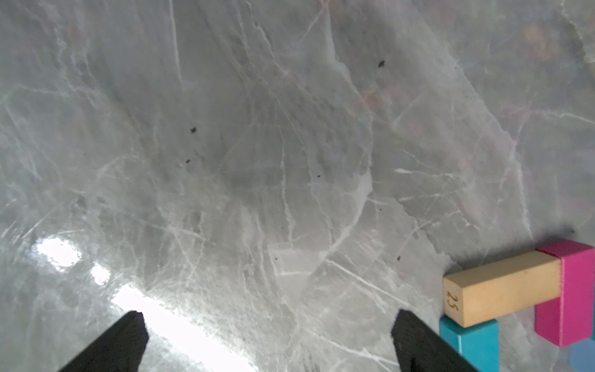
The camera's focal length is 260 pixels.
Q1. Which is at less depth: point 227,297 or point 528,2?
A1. point 227,297

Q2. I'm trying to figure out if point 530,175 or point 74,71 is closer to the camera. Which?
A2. point 74,71

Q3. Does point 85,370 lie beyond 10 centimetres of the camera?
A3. Nope

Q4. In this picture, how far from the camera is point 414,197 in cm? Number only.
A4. 16.1

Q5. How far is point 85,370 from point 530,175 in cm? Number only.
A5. 24.4

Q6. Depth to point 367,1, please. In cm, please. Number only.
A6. 13.6

